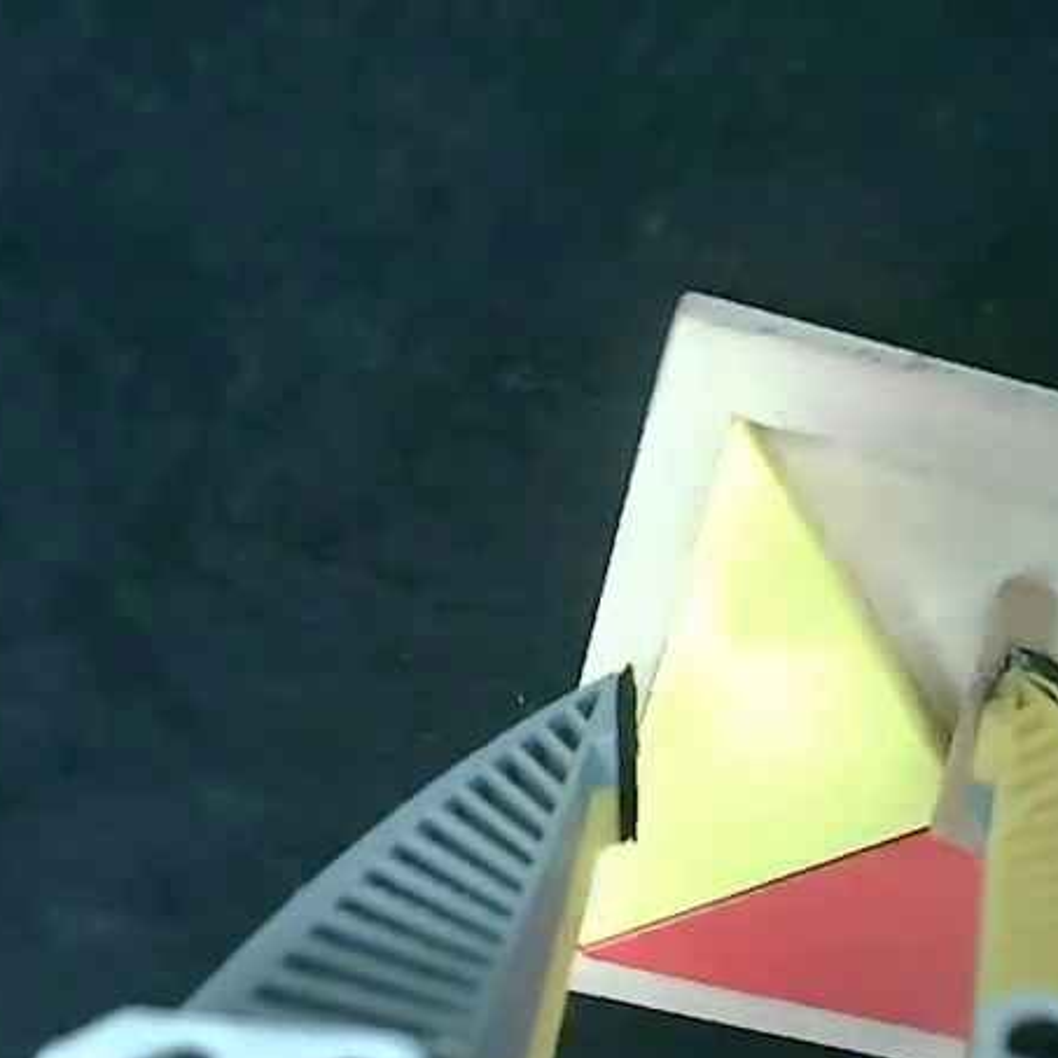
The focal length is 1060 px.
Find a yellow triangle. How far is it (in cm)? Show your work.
Pixel: (788, 746)
Endpoints: (656, 681), (937, 767)
Size in pixels = sqrt((937 - 656)**2 + (767 - 681)**2) = 294 px
Physical size ~ 4.0 cm
Distance = focal length * physical size / size in pixels = 1060 * 4.0 / 294 = 14.4 cm
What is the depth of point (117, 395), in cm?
13.4
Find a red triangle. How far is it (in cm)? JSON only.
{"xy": [869, 933], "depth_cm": 16.7}
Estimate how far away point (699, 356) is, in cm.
12.0
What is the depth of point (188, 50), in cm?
11.3
